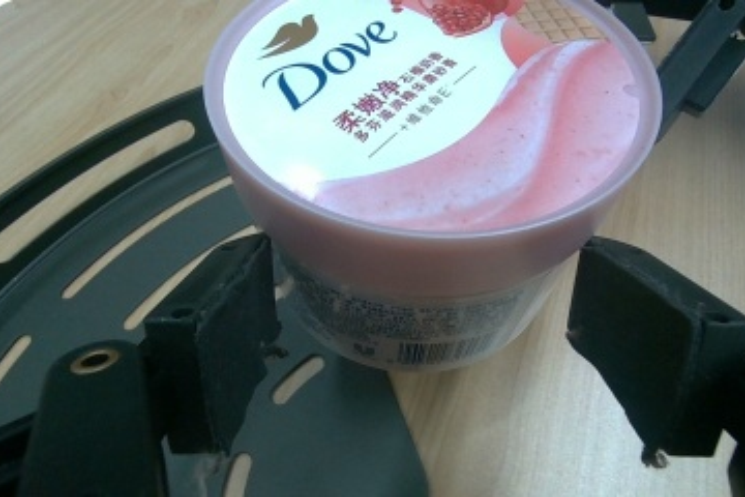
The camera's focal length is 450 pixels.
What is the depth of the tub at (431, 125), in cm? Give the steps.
True size: about 6.5 cm
Edge pixels: (234, 185), (623, 185)
Size in pixels = 623 - 234 = 389 px
Distance from the camera = focal length * true size / size in pixels = 450 * 6.5 / 389 = 7.5 cm
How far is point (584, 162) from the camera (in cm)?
7.3
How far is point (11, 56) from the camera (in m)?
0.339
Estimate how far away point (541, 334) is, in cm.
18.7
